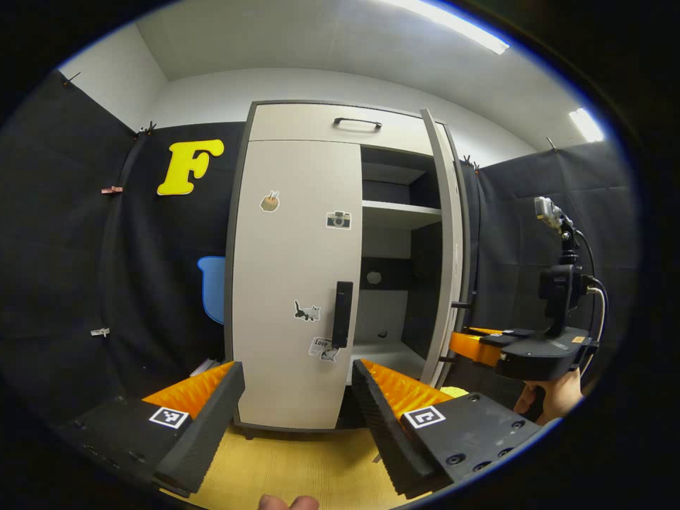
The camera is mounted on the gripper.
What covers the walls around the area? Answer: Black fabric sheets
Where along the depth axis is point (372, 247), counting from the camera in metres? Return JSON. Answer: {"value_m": 0.760}
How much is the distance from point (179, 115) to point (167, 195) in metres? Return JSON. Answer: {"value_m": 0.636}
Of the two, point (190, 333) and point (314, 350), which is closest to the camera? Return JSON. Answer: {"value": "point (314, 350)"}
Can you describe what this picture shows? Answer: A wide-angle view shows a pale cabinet with stickers on its front and one door open, with black and orange gripper jaws in front of it and another gripper device held by a hand on the right.
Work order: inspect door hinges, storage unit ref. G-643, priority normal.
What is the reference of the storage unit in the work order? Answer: The storage unit's reference is G-643.
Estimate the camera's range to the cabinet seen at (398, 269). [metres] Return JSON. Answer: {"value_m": 0.772}
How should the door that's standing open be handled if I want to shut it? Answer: Push it gently and steadily, keeping fingers and gripper jaws clear of the edge as it closes.
